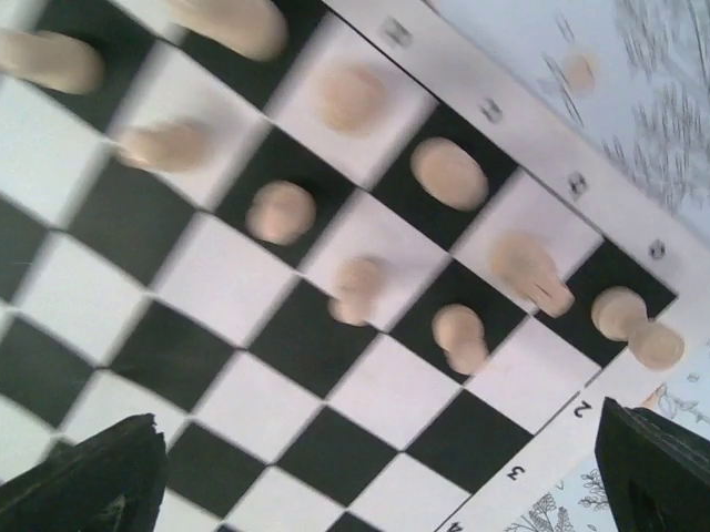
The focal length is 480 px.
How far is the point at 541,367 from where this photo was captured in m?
0.17

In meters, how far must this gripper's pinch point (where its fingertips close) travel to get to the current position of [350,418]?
0.09

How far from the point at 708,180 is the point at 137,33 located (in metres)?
0.19

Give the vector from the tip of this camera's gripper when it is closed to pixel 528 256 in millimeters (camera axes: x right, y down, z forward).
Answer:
(44, -38, 42)

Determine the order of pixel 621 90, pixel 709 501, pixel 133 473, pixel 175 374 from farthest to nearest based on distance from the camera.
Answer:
pixel 175 374
pixel 621 90
pixel 133 473
pixel 709 501

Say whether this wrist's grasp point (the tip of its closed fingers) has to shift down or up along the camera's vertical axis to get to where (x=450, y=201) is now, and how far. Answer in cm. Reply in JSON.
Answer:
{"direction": "up", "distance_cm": 5.6}

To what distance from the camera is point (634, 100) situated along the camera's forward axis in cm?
14.6

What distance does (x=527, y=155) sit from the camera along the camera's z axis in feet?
0.50

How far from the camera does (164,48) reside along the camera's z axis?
148mm

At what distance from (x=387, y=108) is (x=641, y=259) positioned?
10.1cm

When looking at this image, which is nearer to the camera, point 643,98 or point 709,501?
point 709,501

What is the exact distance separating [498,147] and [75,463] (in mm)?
136

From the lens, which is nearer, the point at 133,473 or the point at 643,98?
the point at 133,473

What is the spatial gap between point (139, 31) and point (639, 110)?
15.7 cm

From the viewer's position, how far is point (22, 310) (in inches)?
6.94

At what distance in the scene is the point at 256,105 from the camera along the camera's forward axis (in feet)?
0.50

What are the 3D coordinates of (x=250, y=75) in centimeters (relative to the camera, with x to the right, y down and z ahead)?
(-3.2, -5.9, 14.9)

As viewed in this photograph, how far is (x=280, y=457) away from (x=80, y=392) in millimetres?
80

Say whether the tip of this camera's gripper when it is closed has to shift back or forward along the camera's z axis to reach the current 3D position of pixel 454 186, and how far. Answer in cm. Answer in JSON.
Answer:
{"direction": "forward", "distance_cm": 5.6}

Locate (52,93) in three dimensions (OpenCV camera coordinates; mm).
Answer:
(-94, -54, 153)

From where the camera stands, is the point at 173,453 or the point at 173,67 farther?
the point at 173,453

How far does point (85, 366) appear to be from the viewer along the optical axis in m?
0.18

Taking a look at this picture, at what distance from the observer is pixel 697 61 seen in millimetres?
141

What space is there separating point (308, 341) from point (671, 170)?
0.14 metres

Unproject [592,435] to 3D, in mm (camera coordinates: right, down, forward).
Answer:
(94, 66, 181)

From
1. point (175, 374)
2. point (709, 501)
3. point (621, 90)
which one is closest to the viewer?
point (709, 501)

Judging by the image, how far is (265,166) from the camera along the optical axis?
0.16m
